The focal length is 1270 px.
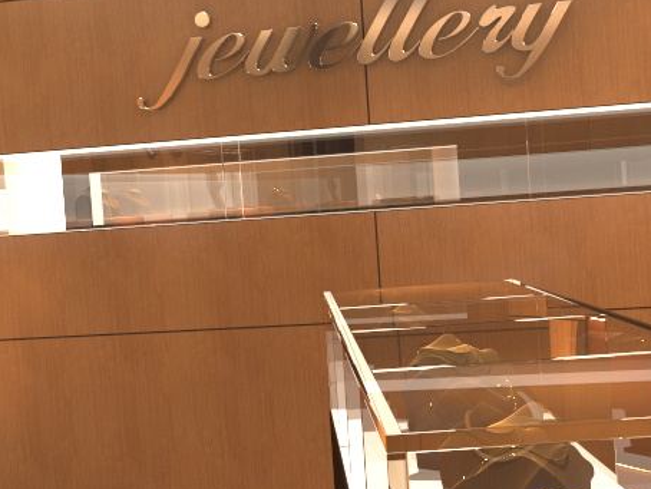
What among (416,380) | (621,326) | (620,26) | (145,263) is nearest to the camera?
(416,380)

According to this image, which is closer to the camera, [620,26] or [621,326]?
[621,326]

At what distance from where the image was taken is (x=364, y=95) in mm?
5945

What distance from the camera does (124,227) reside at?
6156mm

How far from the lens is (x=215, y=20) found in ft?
19.8

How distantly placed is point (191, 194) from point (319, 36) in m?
0.96

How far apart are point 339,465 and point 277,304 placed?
9.03 feet

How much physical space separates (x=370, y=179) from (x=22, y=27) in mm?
1870

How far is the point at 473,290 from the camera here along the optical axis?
3690 mm

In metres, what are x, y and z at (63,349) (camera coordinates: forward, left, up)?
(6.23, 1.29, -0.52)

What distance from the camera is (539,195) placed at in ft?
19.2

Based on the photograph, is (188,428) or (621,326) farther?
(188,428)

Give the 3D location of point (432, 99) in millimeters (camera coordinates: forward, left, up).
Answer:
(5899, -490, 667)

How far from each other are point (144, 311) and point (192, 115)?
981 mm

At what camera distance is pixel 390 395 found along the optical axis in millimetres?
1835

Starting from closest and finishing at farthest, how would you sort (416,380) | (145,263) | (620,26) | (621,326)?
(416,380) → (621,326) → (620,26) → (145,263)

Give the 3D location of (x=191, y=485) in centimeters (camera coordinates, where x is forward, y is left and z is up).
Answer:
(616, 65, -117)

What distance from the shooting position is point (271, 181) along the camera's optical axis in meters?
6.03

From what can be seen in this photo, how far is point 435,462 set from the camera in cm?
153

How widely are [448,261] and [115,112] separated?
175cm

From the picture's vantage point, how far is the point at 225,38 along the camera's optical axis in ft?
19.6

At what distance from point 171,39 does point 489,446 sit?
4796 millimetres
